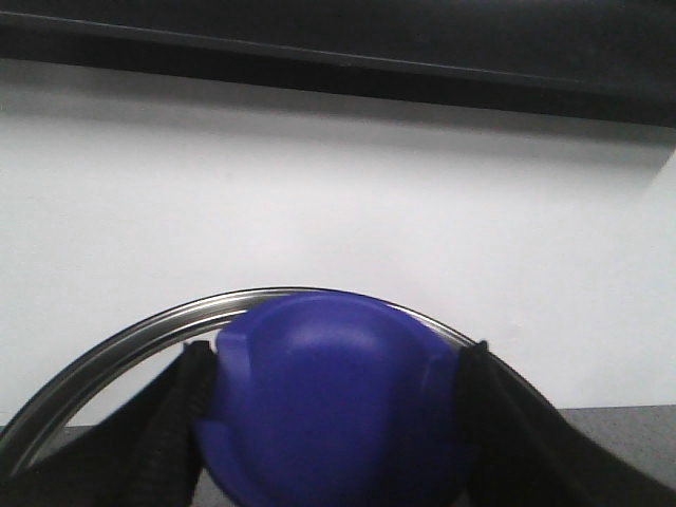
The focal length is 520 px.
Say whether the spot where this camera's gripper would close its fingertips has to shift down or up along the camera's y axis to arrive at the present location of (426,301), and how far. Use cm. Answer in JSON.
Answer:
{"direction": "down", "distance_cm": 2.6}

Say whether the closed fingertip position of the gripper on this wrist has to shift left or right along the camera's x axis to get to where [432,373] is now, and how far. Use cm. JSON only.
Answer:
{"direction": "right", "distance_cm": 2.0}

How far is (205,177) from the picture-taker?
36.6cm

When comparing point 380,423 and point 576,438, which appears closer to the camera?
point 576,438

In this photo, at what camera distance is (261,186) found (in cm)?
37.7

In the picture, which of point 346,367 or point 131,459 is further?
point 346,367

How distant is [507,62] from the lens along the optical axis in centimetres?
30.9

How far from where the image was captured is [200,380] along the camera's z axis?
0.298 feet

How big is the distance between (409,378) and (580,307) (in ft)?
1.38

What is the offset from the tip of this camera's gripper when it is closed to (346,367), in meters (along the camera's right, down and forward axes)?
(0.002, -0.002, 0.002)

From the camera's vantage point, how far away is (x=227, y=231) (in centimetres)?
38.7

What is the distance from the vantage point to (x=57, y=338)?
398 millimetres

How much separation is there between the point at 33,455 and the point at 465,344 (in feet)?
0.45

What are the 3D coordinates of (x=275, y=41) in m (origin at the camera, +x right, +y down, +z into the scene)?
(-0.033, -0.100, 0.273)

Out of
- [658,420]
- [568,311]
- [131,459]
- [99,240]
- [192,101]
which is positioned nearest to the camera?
[131,459]

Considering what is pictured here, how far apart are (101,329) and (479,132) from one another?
1.059 ft

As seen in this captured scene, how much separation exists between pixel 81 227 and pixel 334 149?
184 mm

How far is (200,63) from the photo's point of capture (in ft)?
0.92

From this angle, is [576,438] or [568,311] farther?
[568,311]

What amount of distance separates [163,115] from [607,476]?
33.1 centimetres

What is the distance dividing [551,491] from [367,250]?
35.1 cm

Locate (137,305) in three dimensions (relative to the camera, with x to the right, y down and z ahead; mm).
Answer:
(-153, 56, 398)

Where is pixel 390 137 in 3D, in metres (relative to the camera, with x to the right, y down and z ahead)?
(0.038, -0.069, 0.380)

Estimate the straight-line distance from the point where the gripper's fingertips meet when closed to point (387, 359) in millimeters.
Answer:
12

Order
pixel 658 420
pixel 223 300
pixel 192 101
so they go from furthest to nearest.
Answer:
pixel 658 420 > pixel 192 101 > pixel 223 300

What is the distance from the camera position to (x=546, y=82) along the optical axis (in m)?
0.31

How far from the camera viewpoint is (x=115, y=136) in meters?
0.34
